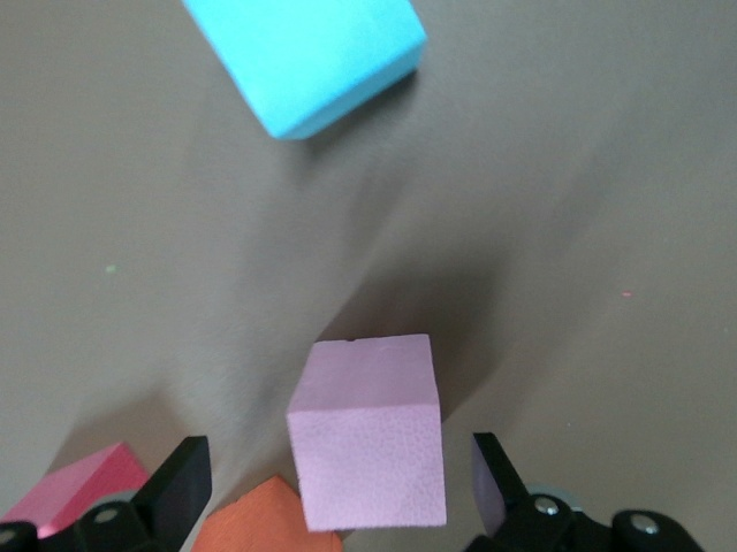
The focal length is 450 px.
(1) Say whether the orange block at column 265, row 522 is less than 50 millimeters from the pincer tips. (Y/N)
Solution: N
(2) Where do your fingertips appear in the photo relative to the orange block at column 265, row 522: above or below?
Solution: The fingertips appear above the orange block at column 265, row 522 in the photo.
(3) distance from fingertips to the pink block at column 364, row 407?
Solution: Something like 1.6 centimeters.
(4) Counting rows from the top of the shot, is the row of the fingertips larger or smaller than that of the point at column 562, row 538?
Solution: The row number is smaller for the fingertips.
